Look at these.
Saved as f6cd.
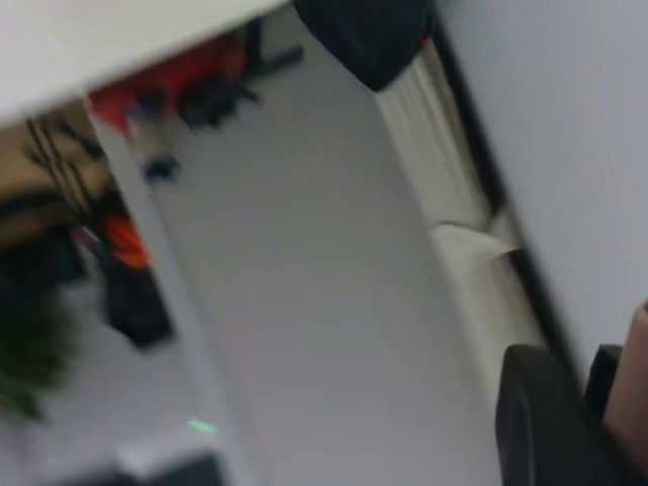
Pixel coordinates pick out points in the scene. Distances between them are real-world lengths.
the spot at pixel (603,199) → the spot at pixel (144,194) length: 38 inches
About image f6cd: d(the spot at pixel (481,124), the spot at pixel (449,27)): 7 inches
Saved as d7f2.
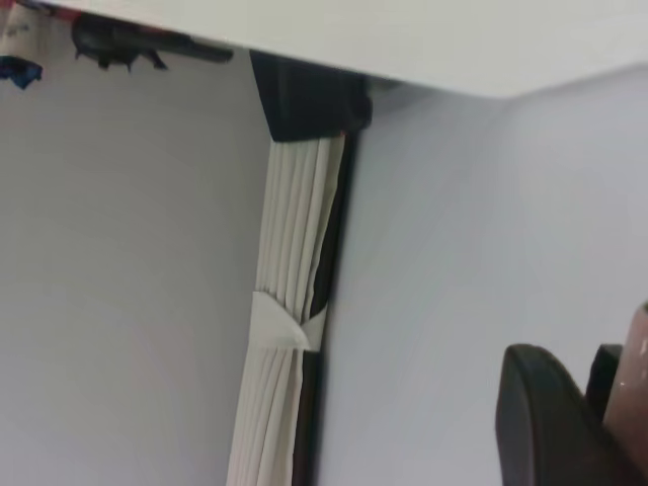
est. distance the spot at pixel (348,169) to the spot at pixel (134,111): 18 inches
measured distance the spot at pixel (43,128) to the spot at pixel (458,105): 34 inches
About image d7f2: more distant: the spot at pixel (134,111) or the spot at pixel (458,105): the spot at pixel (134,111)
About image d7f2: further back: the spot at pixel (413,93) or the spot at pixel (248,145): the spot at pixel (248,145)
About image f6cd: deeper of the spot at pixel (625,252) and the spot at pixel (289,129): the spot at pixel (289,129)
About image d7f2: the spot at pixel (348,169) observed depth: 45 inches
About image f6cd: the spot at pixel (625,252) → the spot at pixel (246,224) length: 33 inches
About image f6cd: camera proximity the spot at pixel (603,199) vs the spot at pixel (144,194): the spot at pixel (603,199)
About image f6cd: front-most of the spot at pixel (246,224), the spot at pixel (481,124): the spot at pixel (481,124)
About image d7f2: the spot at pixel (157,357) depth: 52 inches
